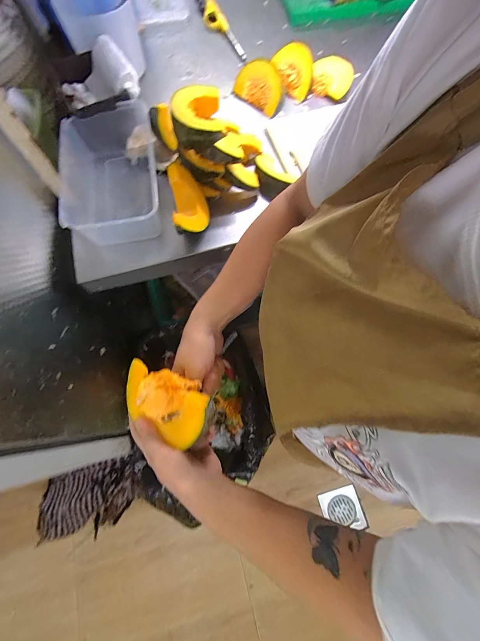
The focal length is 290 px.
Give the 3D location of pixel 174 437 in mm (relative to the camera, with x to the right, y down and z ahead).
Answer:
(-72, 129, 314)

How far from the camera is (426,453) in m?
0.17

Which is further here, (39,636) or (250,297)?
(39,636)

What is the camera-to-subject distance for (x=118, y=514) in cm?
111.3

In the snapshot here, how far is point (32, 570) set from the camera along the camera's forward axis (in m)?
1.08

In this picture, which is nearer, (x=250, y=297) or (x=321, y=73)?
(x=250, y=297)

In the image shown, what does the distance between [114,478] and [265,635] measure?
75.7cm

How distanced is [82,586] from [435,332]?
1449mm

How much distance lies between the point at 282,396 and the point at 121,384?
22.99 inches

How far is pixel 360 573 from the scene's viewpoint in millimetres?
250

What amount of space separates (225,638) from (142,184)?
142.7 centimetres

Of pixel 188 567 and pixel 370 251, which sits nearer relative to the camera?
pixel 370 251

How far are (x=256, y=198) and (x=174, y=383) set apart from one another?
419 millimetres

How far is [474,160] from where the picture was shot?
6.06 inches

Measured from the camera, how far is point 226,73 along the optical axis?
0.74 metres

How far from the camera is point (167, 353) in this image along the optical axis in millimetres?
909

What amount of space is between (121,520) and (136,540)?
3.75 inches

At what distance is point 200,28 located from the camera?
2.535 feet

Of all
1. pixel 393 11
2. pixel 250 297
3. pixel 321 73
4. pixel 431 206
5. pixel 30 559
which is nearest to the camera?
pixel 431 206

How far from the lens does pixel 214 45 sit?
0.76 metres

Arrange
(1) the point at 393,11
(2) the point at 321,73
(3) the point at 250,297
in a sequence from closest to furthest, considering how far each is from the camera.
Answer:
(3) the point at 250,297
(2) the point at 321,73
(1) the point at 393,11

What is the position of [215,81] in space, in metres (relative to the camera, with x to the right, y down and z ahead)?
(-0.064, -0.617, 0.740)

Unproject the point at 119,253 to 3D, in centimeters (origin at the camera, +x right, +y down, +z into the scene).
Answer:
(-22.1, -12.2, 52.4)
